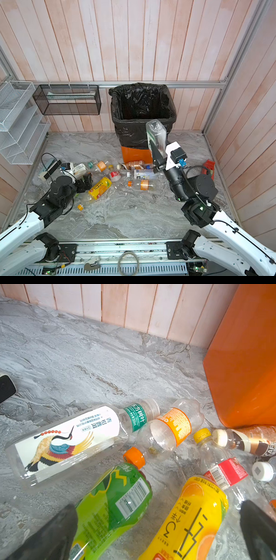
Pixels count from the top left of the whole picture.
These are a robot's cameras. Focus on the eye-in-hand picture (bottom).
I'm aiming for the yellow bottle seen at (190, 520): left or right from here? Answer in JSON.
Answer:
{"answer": "right"}
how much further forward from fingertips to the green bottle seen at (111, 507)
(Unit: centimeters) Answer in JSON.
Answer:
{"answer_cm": 5.4}
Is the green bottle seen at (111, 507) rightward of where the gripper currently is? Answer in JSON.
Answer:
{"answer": false}
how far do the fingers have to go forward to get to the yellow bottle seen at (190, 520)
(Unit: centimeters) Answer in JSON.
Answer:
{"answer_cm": 5.9}
